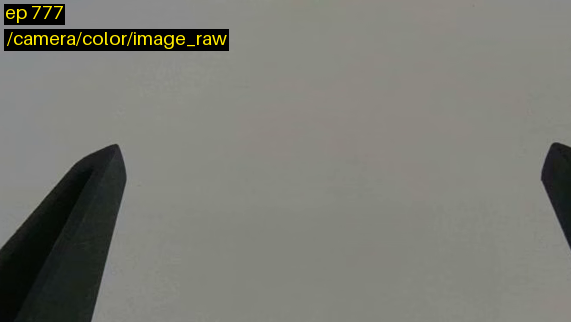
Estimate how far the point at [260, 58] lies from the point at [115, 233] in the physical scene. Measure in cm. Approx. 17.4 cm
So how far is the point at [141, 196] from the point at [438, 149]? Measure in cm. Approx. 16.1 cm
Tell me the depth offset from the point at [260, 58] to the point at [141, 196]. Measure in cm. Approx. -11.1 cm
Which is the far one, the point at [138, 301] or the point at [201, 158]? The point at [201, 158]
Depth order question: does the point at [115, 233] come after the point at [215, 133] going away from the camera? No
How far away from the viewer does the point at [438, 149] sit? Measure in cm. Approx. 30.7 cm
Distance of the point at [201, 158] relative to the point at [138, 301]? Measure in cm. Approx. 9.2 cm
